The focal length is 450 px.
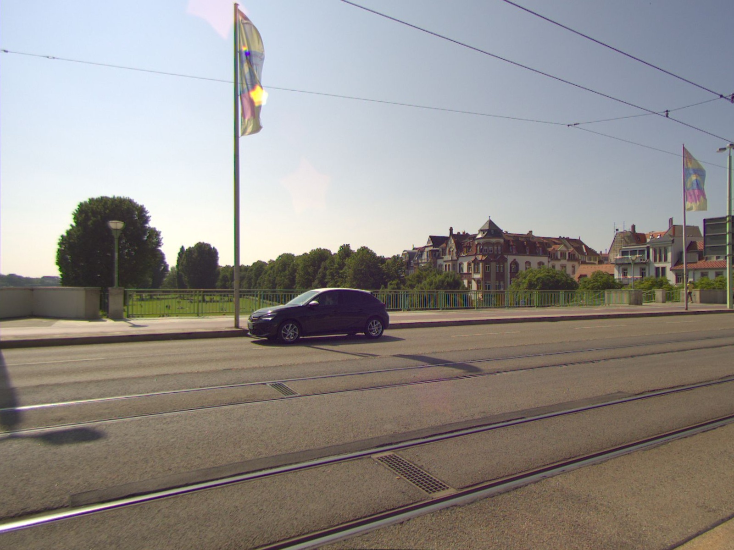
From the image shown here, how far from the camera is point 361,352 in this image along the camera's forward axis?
941 cm

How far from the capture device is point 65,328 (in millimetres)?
12645

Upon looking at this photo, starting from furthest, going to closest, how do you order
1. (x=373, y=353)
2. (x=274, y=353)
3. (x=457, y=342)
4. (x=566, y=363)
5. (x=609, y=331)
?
(x=609, y=331)
(x=457, y=342)
(x=274, y=353)
(x=373, y=353)
(x=566, y=363)

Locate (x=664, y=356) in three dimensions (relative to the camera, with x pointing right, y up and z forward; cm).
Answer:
(564, -148, 836)

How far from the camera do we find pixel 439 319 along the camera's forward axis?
1761 cm

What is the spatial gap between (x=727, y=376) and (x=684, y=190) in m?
26.1

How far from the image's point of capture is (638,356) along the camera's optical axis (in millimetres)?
8295

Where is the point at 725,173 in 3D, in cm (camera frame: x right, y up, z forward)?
(2451, 669, 2994)

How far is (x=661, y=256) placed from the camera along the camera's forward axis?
2751 inches

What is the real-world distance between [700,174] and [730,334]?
19372mm

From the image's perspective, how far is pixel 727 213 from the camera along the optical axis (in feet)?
98.5

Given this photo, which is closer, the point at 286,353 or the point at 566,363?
the point at 566,363

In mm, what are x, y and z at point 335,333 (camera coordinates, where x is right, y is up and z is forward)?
(-930, -1660, 13331)

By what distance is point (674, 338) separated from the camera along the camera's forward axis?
1111 centimetres

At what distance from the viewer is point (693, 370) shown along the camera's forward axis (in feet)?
22.9

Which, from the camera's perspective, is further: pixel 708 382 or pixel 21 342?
pixel 21 342

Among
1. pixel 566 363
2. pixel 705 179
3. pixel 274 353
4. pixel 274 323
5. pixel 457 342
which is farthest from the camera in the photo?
pixel 705 179

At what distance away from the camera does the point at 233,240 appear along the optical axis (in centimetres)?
1447

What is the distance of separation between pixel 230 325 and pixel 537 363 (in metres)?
9.47

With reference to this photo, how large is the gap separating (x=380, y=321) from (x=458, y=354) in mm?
5062

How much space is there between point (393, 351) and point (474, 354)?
1.54m

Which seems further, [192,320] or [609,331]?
[192,320]

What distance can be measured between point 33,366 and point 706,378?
1091 centimetres
